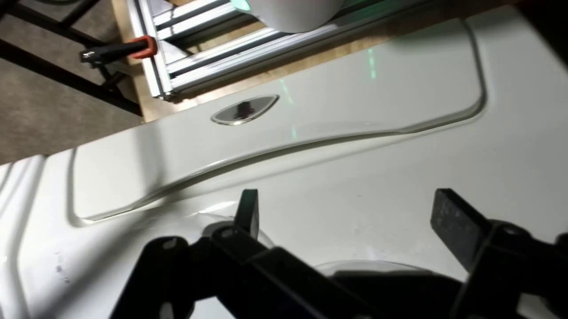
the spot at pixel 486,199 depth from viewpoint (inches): 12.1
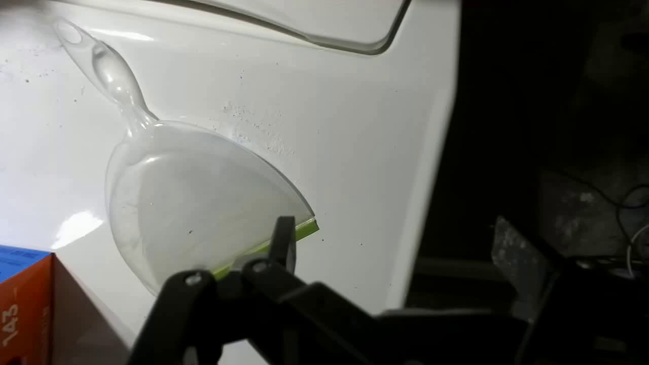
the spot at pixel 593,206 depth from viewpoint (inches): 50.0
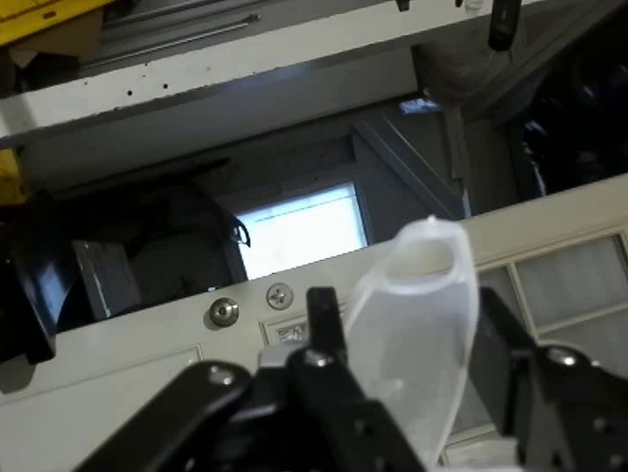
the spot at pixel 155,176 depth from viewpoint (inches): 124.2
